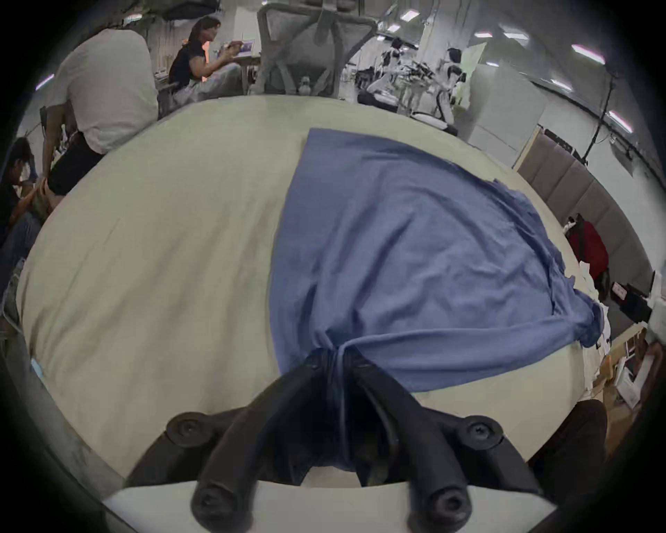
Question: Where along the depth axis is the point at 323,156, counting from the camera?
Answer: Depth: 28.0 cm.

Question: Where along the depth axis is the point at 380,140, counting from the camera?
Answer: Depth: 32.8 cm.

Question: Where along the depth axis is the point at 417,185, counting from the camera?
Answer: Depth: 28.1 cm.

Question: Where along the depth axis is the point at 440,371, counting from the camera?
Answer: Depth: 14.6 cm.

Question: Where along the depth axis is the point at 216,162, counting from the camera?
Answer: Depth: 25.3 cm.

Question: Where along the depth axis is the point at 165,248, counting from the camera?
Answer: Depth: 15.6 cm.

